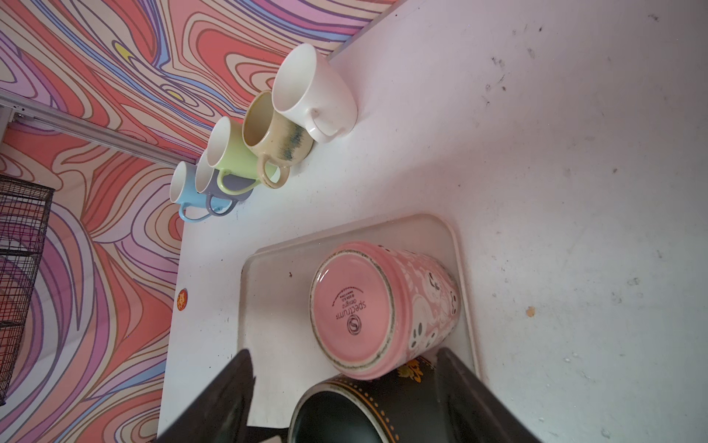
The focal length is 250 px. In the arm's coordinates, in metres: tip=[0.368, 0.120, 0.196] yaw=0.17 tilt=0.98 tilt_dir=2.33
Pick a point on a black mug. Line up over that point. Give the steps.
Black mug: pixel (382, 387)
Going straight down, the gripper lands at: (418, 338)
Error right in the picture: about -0.034 m
Error up in the picture: about -0.034 m
Picture right, in the arm's axes = (cos(yaw), sin(yaw)) = (cos(0.17), sin(0.17)) = (0.986, 0.169)
Picture up, in the arm's axes = (-sin(yaw), cos(yaw)) = (-0.169, 0.986)
Move = error right * picture right + error up * picture up = -0.034 * (0.986, 0.169) + (-0.034) * (-0.169, 0.986) = (-0.028, -0.039) m
Goal = tip + move = (0.368, 0.120) + (-0.028, -0.039) = (0.340, 0.081) m
Distance to move = sqrt((-0.028)^2 + (-0.039)^2) = 0.048 m
Lined up before moving (within 0.02 m)? 0.048 >= 0.02, so no
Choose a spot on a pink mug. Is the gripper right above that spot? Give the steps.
Pink mug: pixel (356, 303)
Going straight down, the gripper lands at: (418, 338)
Error right in the picture: about -0.037 m
Error up in the picture: about 0.019 m
Picture right, in the arm's axes = (cos(yaw), sin(yaw)) = (cos(0.17), sin(0.17)) = (0.986, 0.169)
Picture up, in the arm's axes = (-sin(yaw), cos(yaw)) = (-0.169, 0.986)
Move = error right * picture right + error up * picture up = -0.037 * (0.986, 0.169) + 0.019 * (-0.169, 0.986) = (-0.040, 0.012) m
Goal = tip + move = (0.368, 0.120) + (-0.040, 0.012) = (0.328, 0.132) m
Distance to move = sqrt((-0.040)^2 + 0.012^2) = 0.042 m
Lined up (within 0.02 m)? 0.042 >= 0.02, so no
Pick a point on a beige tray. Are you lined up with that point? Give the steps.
Beige tray: pixel (276, 287)
Going straight down, the gripper lands at: (418, 338)
Error right in the picture: about -0.278 m
Error up in the picture: about 0.041 m
Picture right, in the arm's axes = (cos(yaw), sin(yaw)) = (cos(0.17), sin(0.17)) = (0.986, 0.169)
Picture up, in the arm's axes = (-sin(yaw), cos(yaw)) = (-0.169, 0.986)
Move = error right * picture right + error up * picture up = -0.278 * (0.986, 0.169) + 0.041 * (-0.169, 0.986) = (-0.281, -0.007) m
Goal = tip + move = (0.368, 0.120) + (-0.281, -0.007) = (0.087, 0.113) m
Distance to move = sqrt((-0.281)^2 + (-0.007)^2) = 0.281 m
Lined up (within 0.02 m)? 0.281 >= 0.02, so no
